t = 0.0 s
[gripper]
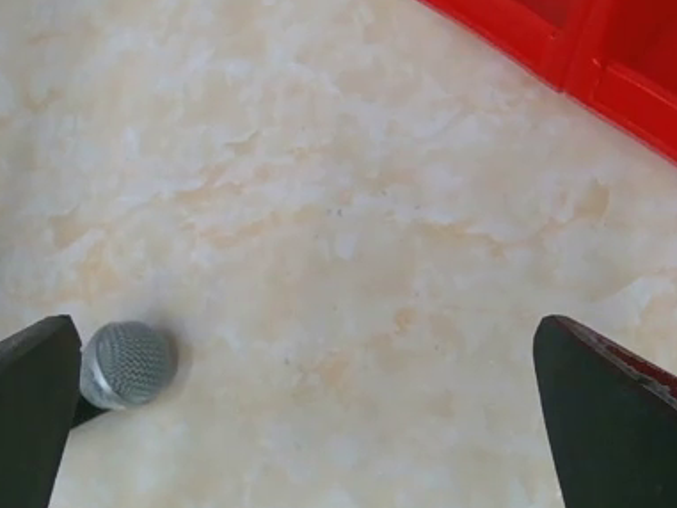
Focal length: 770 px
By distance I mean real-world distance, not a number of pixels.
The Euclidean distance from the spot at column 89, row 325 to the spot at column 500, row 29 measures three hundred sixteen millimetres.
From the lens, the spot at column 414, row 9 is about four hundred forty-six millimetres away.
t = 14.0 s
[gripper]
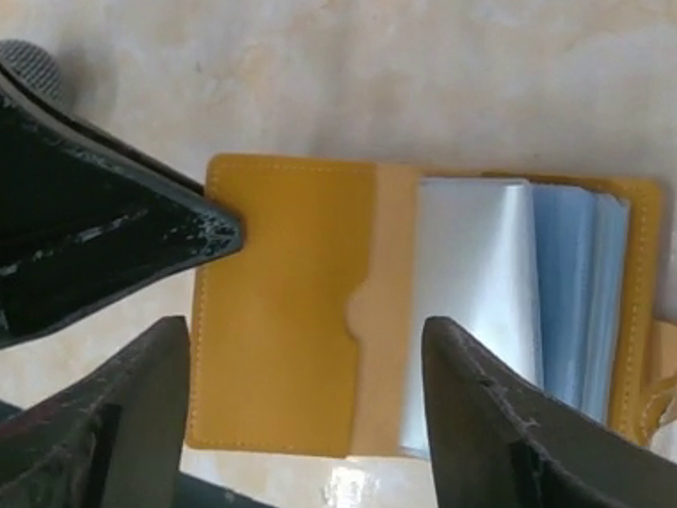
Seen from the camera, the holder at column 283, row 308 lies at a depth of two hundred fifty-six millimetres.
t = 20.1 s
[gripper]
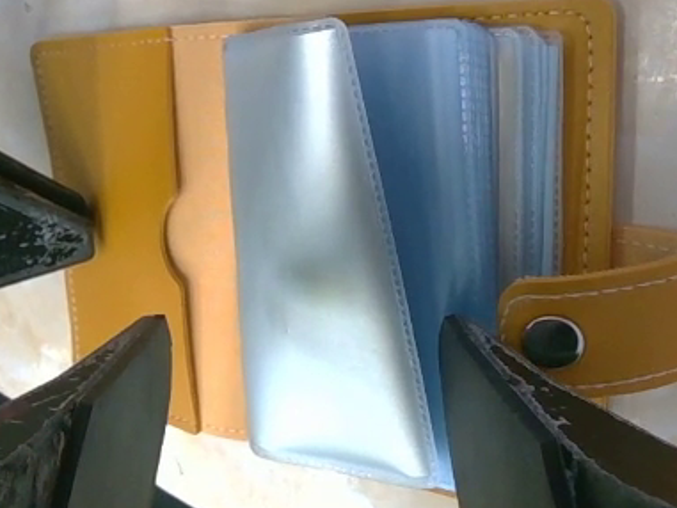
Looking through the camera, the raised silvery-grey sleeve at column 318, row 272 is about one hundred fifty-four millimetres away.
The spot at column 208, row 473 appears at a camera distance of two hundred nineteen millimetres.
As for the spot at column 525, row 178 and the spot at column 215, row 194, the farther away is the spot at column 215, row 194.
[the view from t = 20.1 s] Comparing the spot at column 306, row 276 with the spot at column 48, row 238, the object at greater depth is the spot at column 48, row 238.
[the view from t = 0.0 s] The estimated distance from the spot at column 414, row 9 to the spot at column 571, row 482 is three hundred sixty-five millimetres.
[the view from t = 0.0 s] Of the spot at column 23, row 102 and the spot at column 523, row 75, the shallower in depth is the spot at column 523, row 75.
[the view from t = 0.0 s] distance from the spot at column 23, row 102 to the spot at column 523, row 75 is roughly three hundred eighty-three millimetres
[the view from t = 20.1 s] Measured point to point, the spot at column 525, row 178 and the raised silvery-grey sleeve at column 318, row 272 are forty-four millimetres apart.
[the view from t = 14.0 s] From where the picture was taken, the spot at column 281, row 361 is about two hundred fifty-eight millimetres away.
